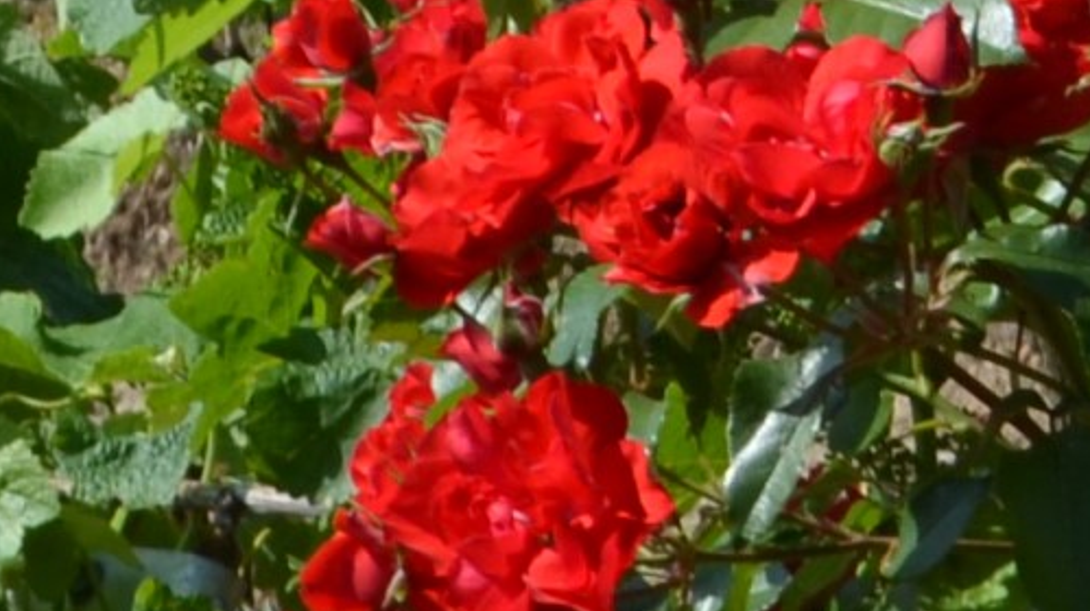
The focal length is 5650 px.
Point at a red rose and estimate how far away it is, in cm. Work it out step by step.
Pixel: (494, 522)
Edge pixels: (309, 564), (660, 487)
Span in pixels = √((660 - 309)² + (564 - 487)²) = 359 px
Physical span ≈ 7.5 cm
Depth = focal length × physical span / span in pixels = 5650 × 7.5 / 359 = 118.0 cm
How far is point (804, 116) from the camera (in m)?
1.120
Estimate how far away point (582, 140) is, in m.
1.137
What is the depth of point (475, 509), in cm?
117.2
